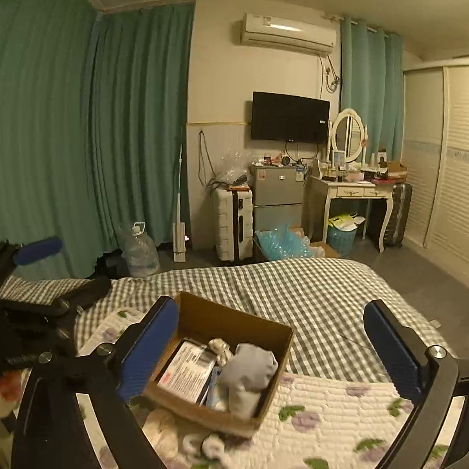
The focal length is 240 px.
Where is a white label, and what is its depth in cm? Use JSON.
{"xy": [188, 372], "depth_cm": 31.7}
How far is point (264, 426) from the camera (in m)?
0.297
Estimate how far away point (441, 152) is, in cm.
180.5
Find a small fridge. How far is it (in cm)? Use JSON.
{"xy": [277, 186], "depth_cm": 182.9}
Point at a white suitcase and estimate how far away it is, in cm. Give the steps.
Pixel: (233, 206)
Endpoints: (217, 224), (252, 224)
Apparent size = 252 - 217 = 35 px
Physical size ≈ 26.9 cm
Depth = focal length × physical size / apparent size = 240 × 26.9 / 35 = 184.5 cm
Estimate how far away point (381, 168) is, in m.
2.085
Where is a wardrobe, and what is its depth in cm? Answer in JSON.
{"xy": [453, 177], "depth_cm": 170.8}
